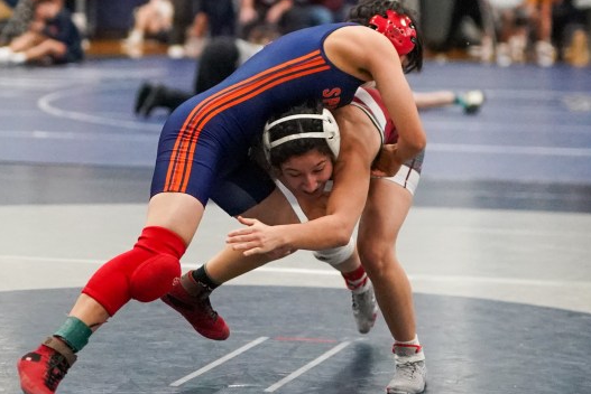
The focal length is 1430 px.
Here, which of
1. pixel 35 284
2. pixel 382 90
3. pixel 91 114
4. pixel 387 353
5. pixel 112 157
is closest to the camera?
pixel 382 90

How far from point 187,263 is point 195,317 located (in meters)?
1.54

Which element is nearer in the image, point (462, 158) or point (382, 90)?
point (382, 90)

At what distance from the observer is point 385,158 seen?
395 cm

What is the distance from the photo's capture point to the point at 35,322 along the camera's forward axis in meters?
4.71

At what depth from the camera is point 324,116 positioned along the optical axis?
377 centimetres

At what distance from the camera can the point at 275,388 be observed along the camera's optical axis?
3.97 m

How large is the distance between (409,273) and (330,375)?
1625mm

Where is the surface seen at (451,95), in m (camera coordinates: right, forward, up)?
(0.70, 6.41, 0.45)

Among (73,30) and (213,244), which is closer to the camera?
(213,244)

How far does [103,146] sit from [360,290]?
18.3 ft

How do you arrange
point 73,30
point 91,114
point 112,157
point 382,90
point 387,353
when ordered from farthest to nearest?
point 73,30 > point 91,114 > point 112,157 > point 387,353 > point 382,90

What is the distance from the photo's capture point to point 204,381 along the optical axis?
4050mm

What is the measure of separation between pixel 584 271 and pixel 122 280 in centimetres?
282

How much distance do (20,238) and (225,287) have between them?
1.33 metres

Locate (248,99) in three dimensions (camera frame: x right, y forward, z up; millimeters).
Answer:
(-125, 3814, 261)

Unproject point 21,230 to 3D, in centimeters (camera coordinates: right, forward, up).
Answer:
(-125, 656, -15)

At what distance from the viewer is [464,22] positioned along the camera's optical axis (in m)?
19.3

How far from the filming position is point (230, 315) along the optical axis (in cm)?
494

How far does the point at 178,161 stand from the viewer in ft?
12.2

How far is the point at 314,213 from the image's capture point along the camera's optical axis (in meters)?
3.93

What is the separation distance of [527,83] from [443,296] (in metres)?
10.0
